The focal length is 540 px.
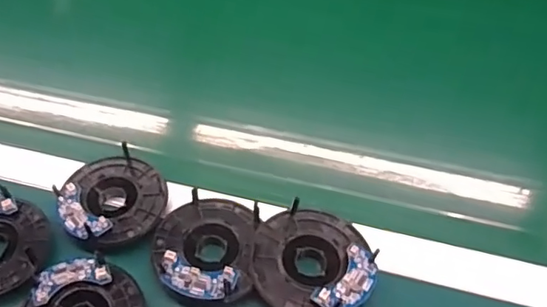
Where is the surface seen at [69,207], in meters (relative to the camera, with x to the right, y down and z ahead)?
(-0.187, 0.049, 0.470)

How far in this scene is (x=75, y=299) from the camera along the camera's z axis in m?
0.422

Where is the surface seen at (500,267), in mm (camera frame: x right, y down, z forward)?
(200, 105, 516)

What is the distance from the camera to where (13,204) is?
0.472 m

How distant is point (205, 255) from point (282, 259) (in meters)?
0.068

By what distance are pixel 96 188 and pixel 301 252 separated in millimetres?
199

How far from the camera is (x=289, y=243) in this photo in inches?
18.24

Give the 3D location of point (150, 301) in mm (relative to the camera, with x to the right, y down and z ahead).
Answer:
(-102, 123, 429)

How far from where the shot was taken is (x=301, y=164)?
552mm

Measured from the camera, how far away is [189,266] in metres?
0.435

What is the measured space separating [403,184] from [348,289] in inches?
5.75

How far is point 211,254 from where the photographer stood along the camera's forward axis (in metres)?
0.468

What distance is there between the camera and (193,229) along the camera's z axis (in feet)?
1.532

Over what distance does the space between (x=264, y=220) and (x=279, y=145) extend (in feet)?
0.364

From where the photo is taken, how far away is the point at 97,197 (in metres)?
0.495

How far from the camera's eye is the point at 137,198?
48.9 centimetres
